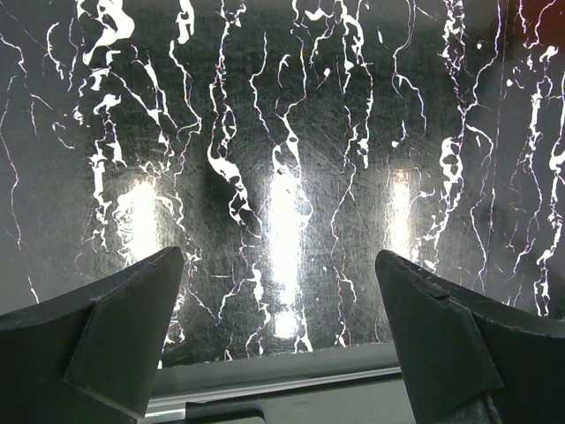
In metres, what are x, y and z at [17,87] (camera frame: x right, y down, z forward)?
(-0.199, -0.096, 0.254)

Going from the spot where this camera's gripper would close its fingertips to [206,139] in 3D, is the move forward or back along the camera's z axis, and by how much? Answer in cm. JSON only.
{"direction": "forward", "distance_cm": 13.7}

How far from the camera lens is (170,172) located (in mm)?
284

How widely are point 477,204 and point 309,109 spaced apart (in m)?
0.197

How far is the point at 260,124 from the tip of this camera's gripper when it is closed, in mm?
175

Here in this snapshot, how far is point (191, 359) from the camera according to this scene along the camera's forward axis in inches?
12.10

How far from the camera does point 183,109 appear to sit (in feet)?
0.917

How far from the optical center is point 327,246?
32.0cm

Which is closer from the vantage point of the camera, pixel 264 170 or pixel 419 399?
pixel 419 399

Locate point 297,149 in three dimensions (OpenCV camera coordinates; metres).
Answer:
(0.012, -0.057, 0.303)

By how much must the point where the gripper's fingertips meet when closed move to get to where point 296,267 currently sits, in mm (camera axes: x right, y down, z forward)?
(13, 28, 167)

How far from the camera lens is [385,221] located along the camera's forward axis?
0.328m

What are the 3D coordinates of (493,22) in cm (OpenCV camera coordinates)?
(19.9, -18.4, 32.4)

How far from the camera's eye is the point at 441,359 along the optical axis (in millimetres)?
90

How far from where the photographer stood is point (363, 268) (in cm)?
33.0

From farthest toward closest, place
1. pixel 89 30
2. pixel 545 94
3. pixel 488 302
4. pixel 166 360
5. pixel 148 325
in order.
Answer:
pixel 545 94, pixel 166 360, pixel 89 30, pixel 148 325, pixel 488 302

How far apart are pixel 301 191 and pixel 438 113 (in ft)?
0.499

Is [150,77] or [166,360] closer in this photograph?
[150,77]

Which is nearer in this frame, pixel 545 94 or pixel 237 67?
pixel 237 67

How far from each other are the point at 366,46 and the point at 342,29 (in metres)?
0.026

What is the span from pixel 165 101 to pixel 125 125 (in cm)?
3.7

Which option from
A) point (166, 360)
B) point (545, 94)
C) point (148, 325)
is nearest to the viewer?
point (148, 325)

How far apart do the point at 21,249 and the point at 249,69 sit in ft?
0.763

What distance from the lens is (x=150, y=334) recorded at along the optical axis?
0.115 meters

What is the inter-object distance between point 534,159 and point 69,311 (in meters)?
0.422

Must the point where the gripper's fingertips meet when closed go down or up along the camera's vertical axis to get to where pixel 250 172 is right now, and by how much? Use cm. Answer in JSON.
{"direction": "up", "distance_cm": 5.6}

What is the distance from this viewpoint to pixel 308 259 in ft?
1.042
